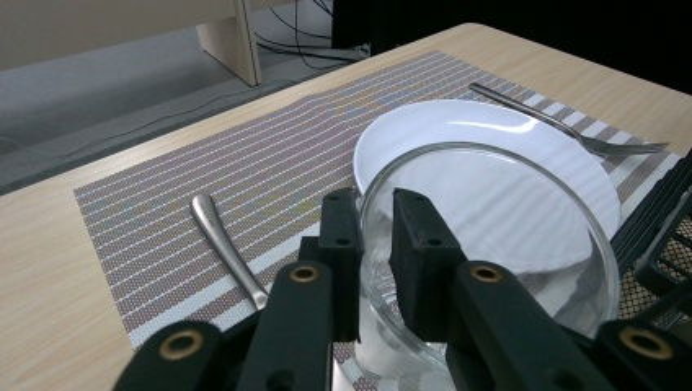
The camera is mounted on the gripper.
Q: Which is closer to where the photo was taken from, the point at (292, 294) or the point at (338, 209)?
A: The point at (292, 294).
Q: Looking at this photo, would you say the point at (139, 103) is nearer to the camera than the point at (214, 233)?
A: Nope.
Q: Q: distance between the point at (542, 149) and the point at (214, 233), in meters?
A: 0.289 metres.
Q: Say which is nearer to the lens: the point at (170, 17) or the point at (250, 163).
A: The point at (250, 163).
Q: Find the depth of the point at (542, 149). Measure in meters.
A: 0.320 metres.
Q: What's the straight distance from the point at (250, 163) over to the point at (338, 209), in meters?
A: 0.232 metres.
